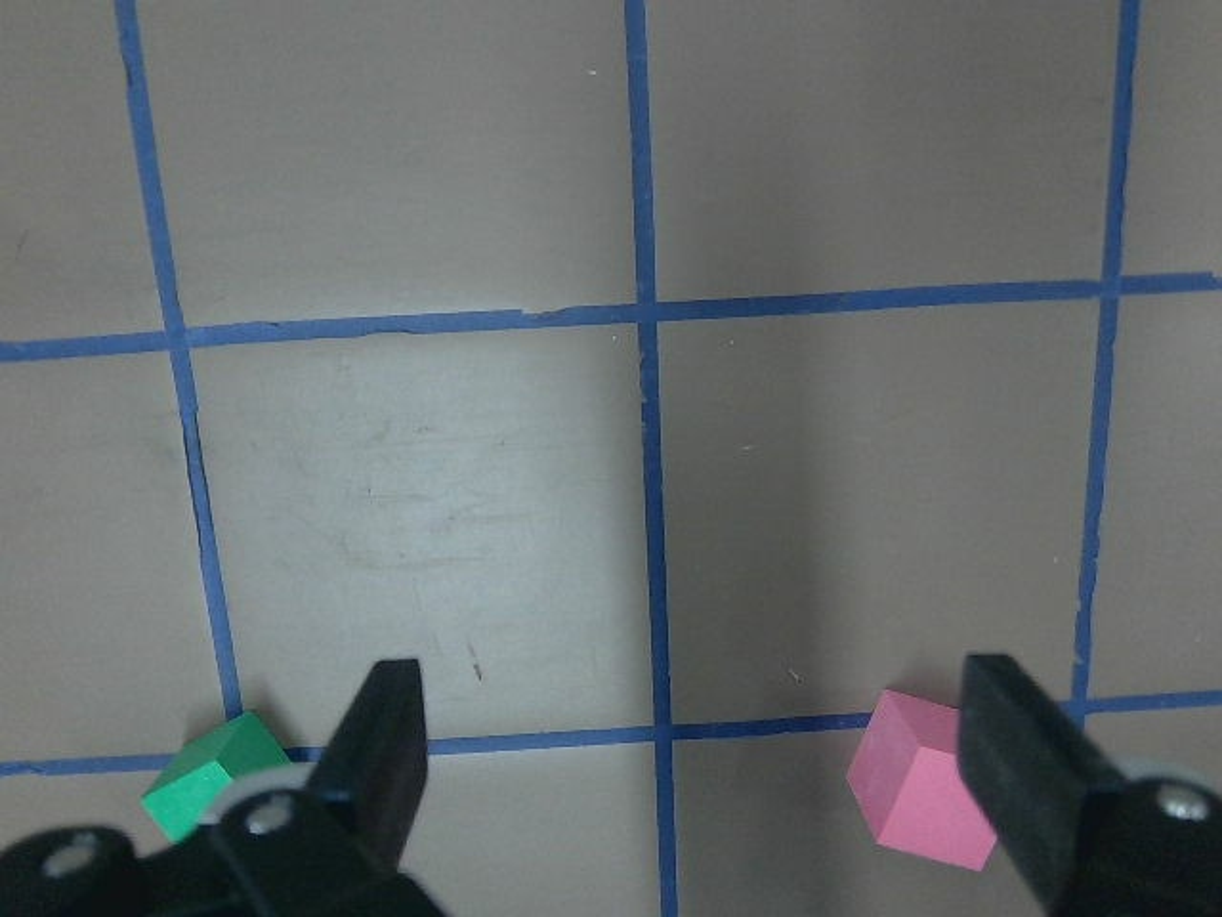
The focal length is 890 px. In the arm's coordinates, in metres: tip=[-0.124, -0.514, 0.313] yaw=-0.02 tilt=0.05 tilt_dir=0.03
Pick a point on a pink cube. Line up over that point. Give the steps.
Pink cube: at (919, 807)
Where the gripper would land: (634, 408)
Gap right in the image ≈ 0.141 m
Gap up in the image ≈ -0.200 m
Image right, in the arm's axes = (cos(yaw), sin(yaw)) = (cos(-0.02), sin(-0.02)) = (1.000, -0.020)
Image up, in the arm's axes = (-sin(yaw), cos(yaw)) = (0.020, 1.000)
Move = gap right · image right + gap up · image up = 0.141 · (1.000, -0.020) + (-0.200) · (0.020, 1.000) = (0.137, -0.203) m
Target = tip + move = (-0.124, -0.514) + (0.137, -0.203) = (0.013, -0.717) m
Distance to move = √(0.137² + (-0.203)²) = 0.245 m
Lined up already (within 0.02 m)? 0.245 ≥ 0.02, so no
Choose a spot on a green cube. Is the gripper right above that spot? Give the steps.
Green cube: at (239, 746)
Where the gripper would land: (634, 408)
Gap right in the image ≈ -0.215 m
Gap up in the image ≈ -0.174 m
Image right, in the arm's axes = (cos(yaw), sin(yaw)) = (cos(-0.02), sin(-0.02)) = (1.000, -0.020)
Image up, in the arm's axes = (-sin(yaw), cos(yaw)) = (0.020, 1.000)
Move = gap right · image right + gap up · image up = -0.215 · (1.000, -0.020) + (-0.174) · (0.020, 1.000) = (-0.218, -0.170) m
Target = tip + move = (-0.124, -0.514) + (-0.218, -0.170) = (-0.342, -0.684) m
Distance to move = √((-0.218)² + (-0.170)²) = 0.276 m
Lined up (within 0.02 m)? 0.276 ≥ 0.02, so no
